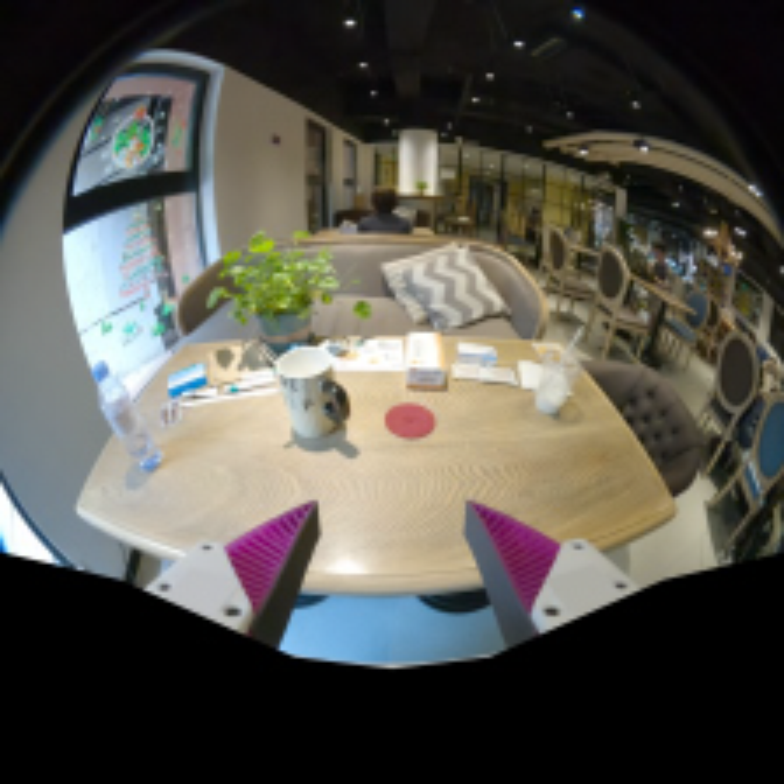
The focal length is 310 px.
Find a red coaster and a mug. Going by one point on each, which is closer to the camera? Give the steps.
Red coaster: at (411, 421), depth ≈ 54.1 cm
Mug: at (313, 393), depth ≈ 44.2 cm
Compare the depths: 44.2 < 54.1
Answer: mug
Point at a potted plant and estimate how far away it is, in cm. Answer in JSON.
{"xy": [278, 288], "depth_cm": 60.3}
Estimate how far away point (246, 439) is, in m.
0.490
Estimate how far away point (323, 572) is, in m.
0.317
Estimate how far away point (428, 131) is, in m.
3.766
